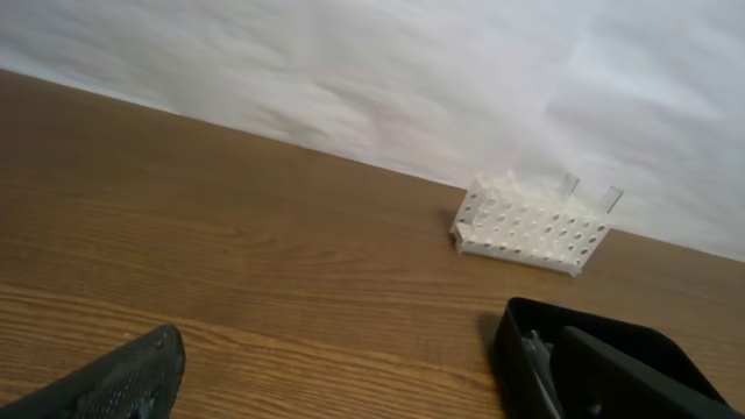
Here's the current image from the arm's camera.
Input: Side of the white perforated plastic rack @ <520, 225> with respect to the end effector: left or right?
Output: Right.
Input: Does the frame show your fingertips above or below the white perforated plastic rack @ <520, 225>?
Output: Below.
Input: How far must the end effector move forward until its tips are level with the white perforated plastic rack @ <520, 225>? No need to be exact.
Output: 35 centimeters.
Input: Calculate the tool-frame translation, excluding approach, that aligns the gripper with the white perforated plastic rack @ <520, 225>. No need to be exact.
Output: 17 centimeters to the right, then 15 centimeters down.
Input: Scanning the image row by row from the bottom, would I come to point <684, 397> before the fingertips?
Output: Yes.
